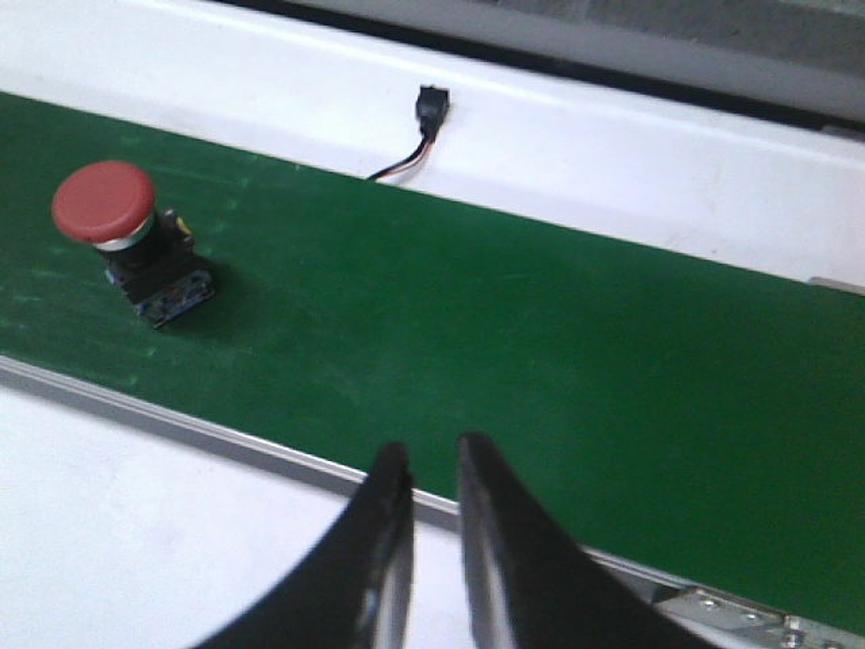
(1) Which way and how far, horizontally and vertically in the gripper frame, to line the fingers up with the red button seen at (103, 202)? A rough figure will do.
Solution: 12 centimeters left; 2 centimeters up
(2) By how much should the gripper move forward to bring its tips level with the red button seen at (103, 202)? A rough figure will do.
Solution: 15 centimeters
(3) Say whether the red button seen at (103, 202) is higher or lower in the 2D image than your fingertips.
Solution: higher
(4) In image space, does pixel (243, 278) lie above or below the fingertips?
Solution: above
